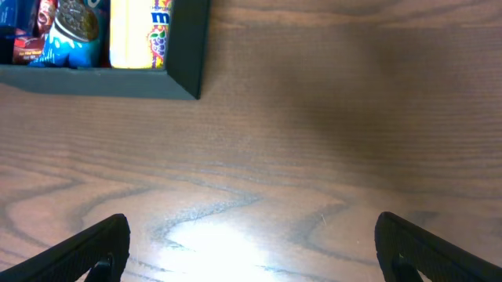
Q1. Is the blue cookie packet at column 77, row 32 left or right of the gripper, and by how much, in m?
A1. left 0.148

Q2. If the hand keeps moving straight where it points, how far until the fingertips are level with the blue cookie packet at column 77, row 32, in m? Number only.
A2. 0.162

